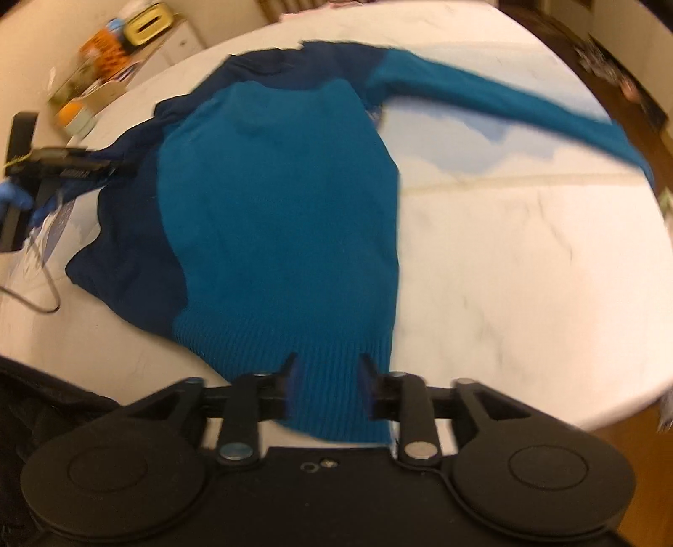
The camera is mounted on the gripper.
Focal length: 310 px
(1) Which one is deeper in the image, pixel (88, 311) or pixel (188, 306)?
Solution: Pixel (88, 311).
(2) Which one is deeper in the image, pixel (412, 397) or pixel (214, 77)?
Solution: Pixel (214, 77).
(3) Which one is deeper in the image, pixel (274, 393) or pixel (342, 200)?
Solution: Pixel (342, 200).
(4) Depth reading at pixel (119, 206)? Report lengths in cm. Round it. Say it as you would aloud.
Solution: Thirty-four centimetres.
